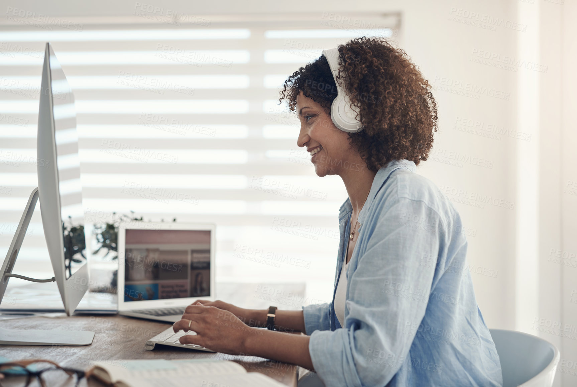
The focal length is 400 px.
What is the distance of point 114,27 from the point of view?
2.60 meters

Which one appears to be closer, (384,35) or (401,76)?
(401,76)

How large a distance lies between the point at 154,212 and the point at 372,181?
1.82 metres

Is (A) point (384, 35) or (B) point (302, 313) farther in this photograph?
(A) point (384, 35)

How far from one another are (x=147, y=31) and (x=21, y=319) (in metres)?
1.94

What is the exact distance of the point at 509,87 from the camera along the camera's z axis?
2355mm

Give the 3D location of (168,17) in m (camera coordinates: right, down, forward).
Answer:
(-0.76, -1.12, 2.53)

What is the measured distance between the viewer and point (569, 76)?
2189 millimetres

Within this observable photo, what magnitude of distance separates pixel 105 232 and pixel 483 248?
81.6 inches

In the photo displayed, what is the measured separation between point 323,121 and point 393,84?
227 mm

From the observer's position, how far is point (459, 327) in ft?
3.03

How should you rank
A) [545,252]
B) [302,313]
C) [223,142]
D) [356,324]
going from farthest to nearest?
[223,142] > [545,252] > [302,313] > [356,324]

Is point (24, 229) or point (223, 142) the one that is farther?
point (223, 142)

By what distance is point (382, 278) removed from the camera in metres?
0.81

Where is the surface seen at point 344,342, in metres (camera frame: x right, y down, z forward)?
(0.11, 0.30, 0.81)

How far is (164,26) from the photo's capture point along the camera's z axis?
2570mm

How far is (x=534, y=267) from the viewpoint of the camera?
2.23m

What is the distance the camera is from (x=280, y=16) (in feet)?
8.18

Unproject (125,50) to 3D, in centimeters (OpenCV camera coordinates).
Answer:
(-108, -95, 262)

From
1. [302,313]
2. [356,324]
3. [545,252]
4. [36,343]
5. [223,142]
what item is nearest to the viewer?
[356,324]

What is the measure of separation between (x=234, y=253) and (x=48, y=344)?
1.57 metres

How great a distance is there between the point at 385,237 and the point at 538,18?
2.17 metres

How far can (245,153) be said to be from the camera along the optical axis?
8.52 ft
